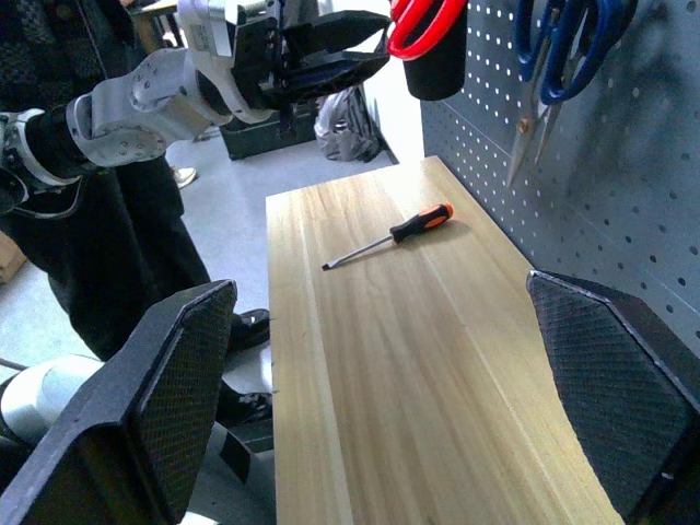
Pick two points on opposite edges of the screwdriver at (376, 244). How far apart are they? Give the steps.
True span ≈ 17.8 cm
Edges: (326, 270), (452, 207)
Apparent span = √((452 - 326)² + (270 - 207)²) = 141 px
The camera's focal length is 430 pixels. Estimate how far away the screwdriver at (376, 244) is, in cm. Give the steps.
Distance = focal length · true span / apparent span = 430 · 17.8 / 141 = 54.3 cm
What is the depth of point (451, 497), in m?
0.295
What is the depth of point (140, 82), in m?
0.326
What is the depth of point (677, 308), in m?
0.280
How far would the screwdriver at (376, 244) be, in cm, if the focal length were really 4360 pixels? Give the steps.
Distance = focal length · true span / apparent span = 4360 · 17.8 / 141 = 550.4 cm
